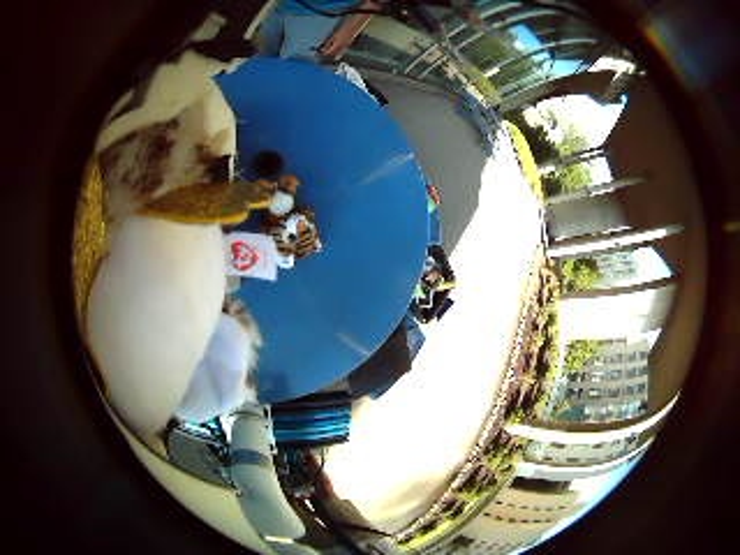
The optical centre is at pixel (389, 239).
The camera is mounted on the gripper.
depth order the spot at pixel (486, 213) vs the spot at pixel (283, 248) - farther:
the spot at pixel (486, 213)
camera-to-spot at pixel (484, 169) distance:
3.41 m
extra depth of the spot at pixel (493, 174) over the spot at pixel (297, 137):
3.46 m
